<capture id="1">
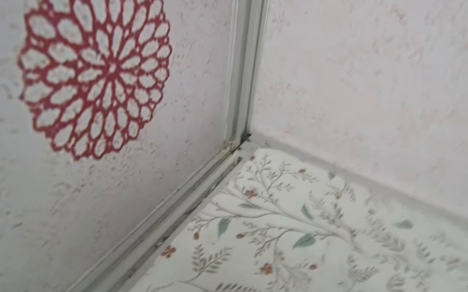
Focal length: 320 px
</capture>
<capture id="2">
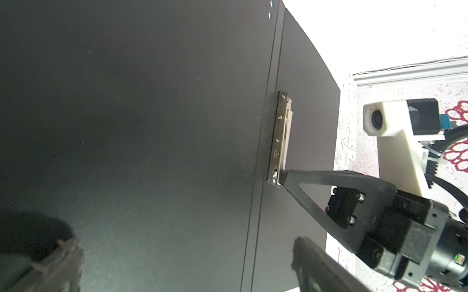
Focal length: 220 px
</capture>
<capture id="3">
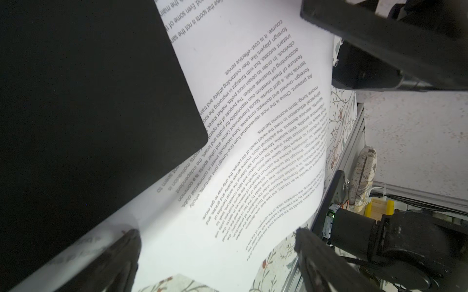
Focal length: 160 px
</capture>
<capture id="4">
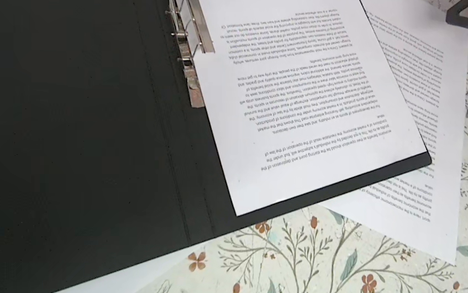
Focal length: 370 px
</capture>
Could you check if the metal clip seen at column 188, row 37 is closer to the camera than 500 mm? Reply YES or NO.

YES

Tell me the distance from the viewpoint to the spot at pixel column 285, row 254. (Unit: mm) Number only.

307

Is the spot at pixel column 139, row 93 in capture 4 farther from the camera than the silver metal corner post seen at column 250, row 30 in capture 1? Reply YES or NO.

NO

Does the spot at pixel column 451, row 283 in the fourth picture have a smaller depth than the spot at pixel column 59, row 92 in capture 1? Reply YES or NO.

NO

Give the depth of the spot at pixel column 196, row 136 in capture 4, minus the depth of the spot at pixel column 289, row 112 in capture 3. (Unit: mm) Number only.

165

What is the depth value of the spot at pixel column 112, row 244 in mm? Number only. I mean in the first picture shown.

373

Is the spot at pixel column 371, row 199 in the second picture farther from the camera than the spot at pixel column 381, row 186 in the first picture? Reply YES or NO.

NO

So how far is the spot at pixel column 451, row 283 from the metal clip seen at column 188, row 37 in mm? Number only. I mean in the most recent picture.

323

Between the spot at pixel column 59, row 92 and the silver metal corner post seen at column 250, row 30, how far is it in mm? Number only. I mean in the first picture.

292

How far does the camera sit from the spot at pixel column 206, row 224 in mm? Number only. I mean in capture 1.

359

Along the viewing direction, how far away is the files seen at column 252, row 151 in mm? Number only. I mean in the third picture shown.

149

